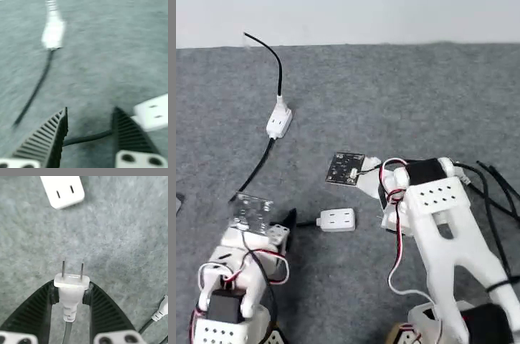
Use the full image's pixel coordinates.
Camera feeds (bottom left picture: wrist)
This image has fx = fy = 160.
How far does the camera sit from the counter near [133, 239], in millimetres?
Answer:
~188 millimetres
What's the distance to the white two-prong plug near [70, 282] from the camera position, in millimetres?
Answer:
~122 millimetres
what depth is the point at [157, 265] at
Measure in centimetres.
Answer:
~20.8 centimetres
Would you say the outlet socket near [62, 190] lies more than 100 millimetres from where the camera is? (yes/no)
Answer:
yes
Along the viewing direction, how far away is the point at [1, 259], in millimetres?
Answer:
~175 millimetres
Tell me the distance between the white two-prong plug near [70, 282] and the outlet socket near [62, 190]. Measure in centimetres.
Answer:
~7.9 centimetres
